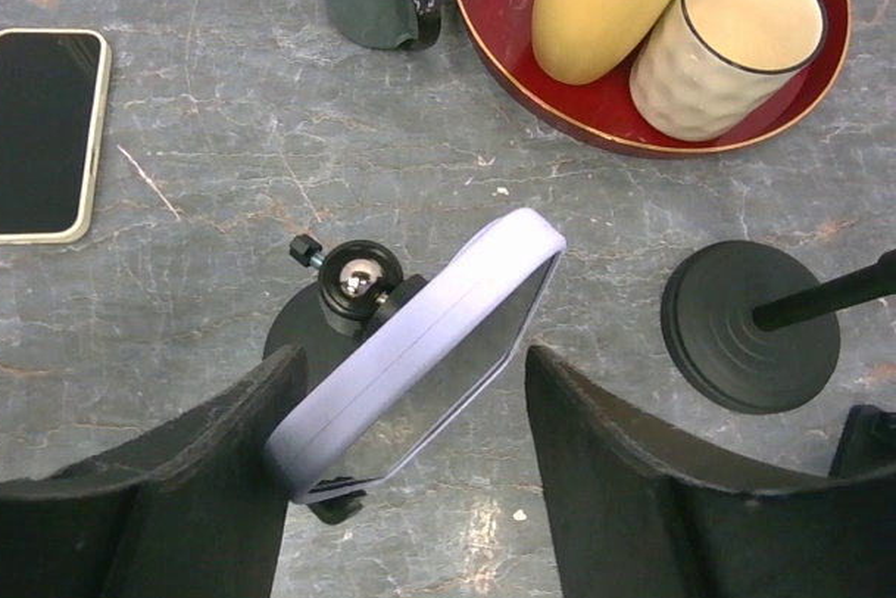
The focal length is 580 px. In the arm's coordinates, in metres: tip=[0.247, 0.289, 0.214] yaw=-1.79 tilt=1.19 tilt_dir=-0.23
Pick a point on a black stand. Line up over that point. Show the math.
Black stand: at (751, 329)
Going straight down, the gripper lands at: (415, 360)
Offset right in the image ≈ 0.212 m
Offset up in the image ≈ 0.055 m
Image right, in the arm's axes = (cos(yaw), sin(yaw)) = (cos(-1.79), sin(-1.79)) = (-0.217, -0.976)
Image up, in the arm's axes = (-sin(yaw), cos(yaw)) = (0.976, -0.217)
Move = offset right · image right + offset up · image up = 0.212 · (-0.217, -0.976) + 0.055 · (0.976, -0.217) = (0.008, -0.219) m
New position = tip + move = (0.247, 0.289) + (0.008, -0.219) = (0.255, 0.070) m
Length of the move = √(0.008² + (-0.219)²) = 0.219 m
Already lined up (within 0.02 m)? 0.219 ≥ 0.02, so no
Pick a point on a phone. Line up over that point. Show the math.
Phone: at (34, 142)
Going straight down, the gripper lands at: (415, 360)
Offset right in the image ≈ -0.235 m
Offset up in the image ≈ 0.172 m
Image right, in the arm's axes = (cos(yaw), sin(yaw)) = (cos(-1.79), sin(-1.79)) = (-0.217, -0.976)
Image up, in the arm's axes = (-sin(yaw), cos(yaw)) = (0.976, -0.217)
Move = offset right · image right + offset up · image up = -0.235 · (-0.217, -0.976) + 0.172 · (0.976, -0.217) = (0.219, 0.192) m
New position = tip + move = (0.247, 0.289) + (0.219, 0.192) = (0.466, 0.481) m
Length of the move = √(0.219² + 0.192²) = 0.291 m
Already lined up (within 0.02 m)? 0.291 ≥ 0.02, so no
